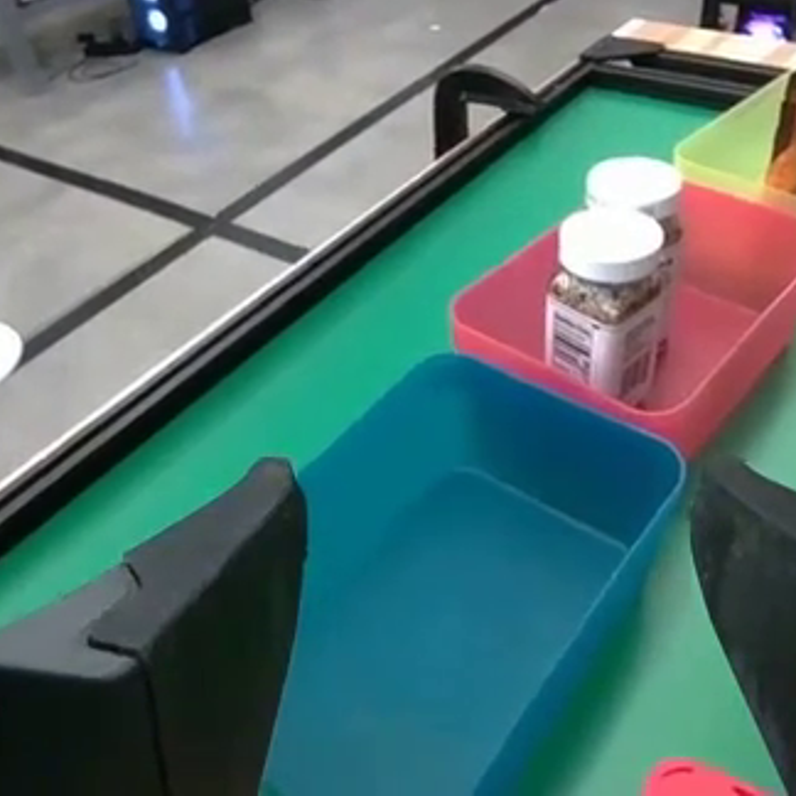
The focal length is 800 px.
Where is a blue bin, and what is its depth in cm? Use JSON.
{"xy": [490, 497], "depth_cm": 41.0}
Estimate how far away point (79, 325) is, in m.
2.106
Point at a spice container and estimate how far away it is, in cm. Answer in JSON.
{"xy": [603, 293], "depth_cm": 36.9}
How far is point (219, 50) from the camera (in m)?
3.757
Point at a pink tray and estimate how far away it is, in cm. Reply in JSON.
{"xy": [755, 251], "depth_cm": 49.5}
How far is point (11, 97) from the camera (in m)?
3.485
